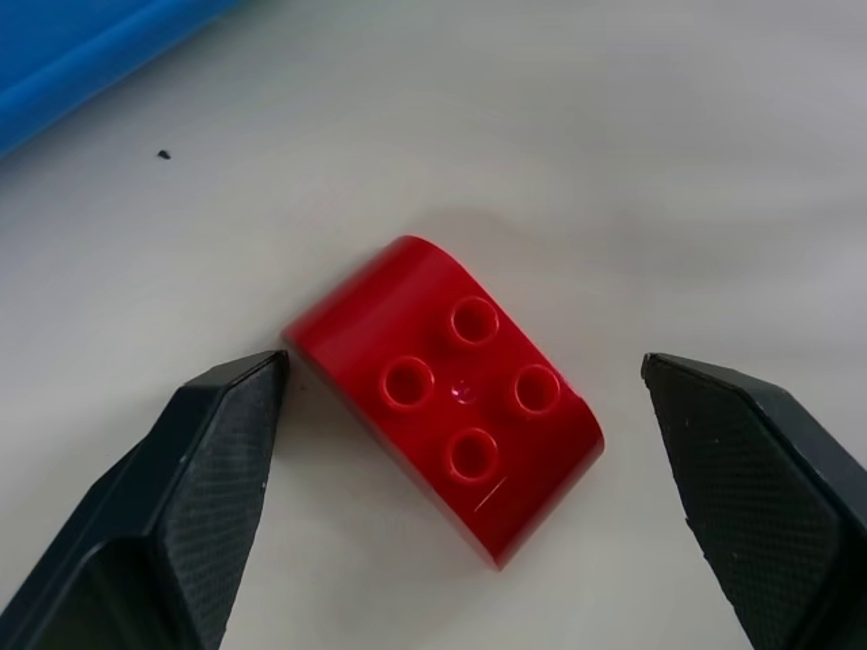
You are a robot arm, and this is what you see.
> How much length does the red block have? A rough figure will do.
approx. 5 cm
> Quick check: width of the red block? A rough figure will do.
approx. 3 cm
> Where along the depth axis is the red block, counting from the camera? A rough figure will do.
approx. 9 cm
